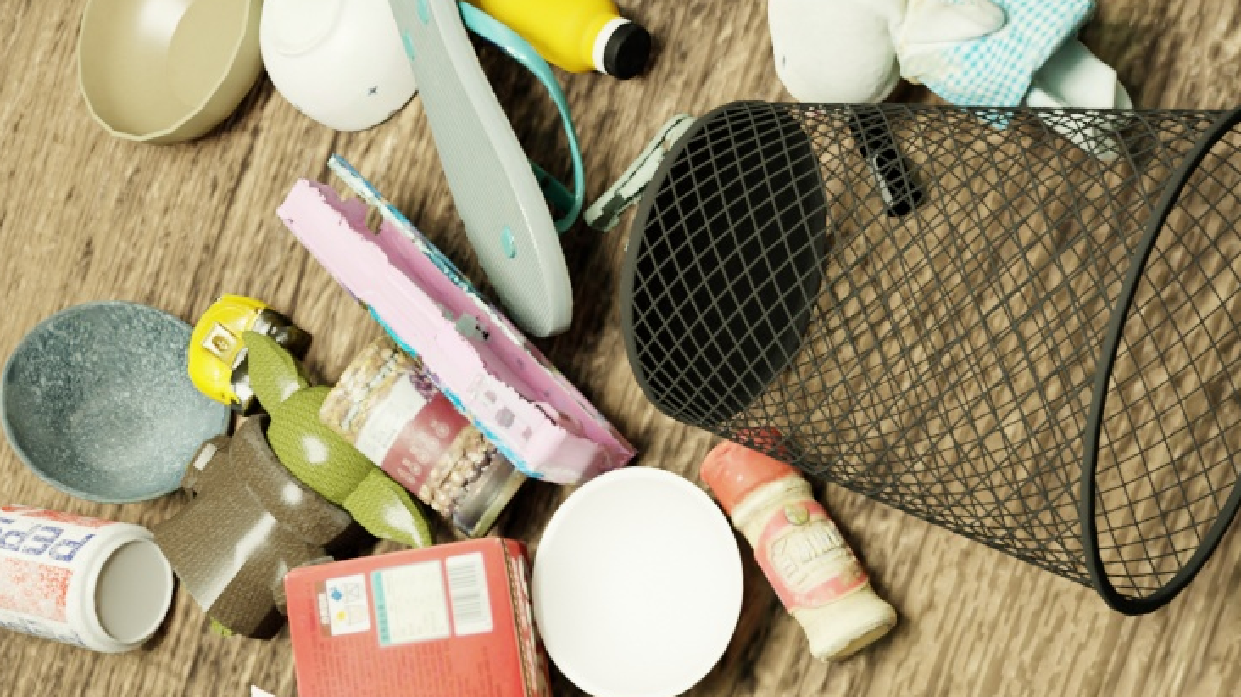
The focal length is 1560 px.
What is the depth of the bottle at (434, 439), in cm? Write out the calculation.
Edge pixels: (343, 371), (507, 504)
True size ≈ 10.8 cm
Apparent size = √((507 - 343)² + (504 - 371)²) = 211 px
Distance from the camera = focal length × true size / apparent size = 1560 × 10.8 / 211 = 79.8 cm
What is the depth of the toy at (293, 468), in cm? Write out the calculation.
Edge pixels: (246, 332), (415, 546)
True size ≈ 15.1 cm
Apparent size = √((415 - 246)² + (546 - 332)²) = 273 px
Distance from the camera = focal length × true size / apparent size = 1560 × 15.1 / 273 = 86.3 cm
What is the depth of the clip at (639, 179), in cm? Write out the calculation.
Edge pixels: (693, 116), (590, 228)
True size ≈ 7.7 cm
Apparent size = √((693 - 590)² + (228 - 116)²) = 152 px
Distance from the camera = focal length × true size / apparent size = 1560 × 7.7 / 152 = 79.0 cm
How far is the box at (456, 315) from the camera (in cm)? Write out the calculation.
Edge pixels: (300, 181), (592, 477)
True size ≈ 21.5 cm
Apparent size = √((592 - 300)² + (477 - 181)²) = 416 px
Distance from the camera = focal length × true size / apparent size = 1560 × 21.5 / 416 = 80.6 cm
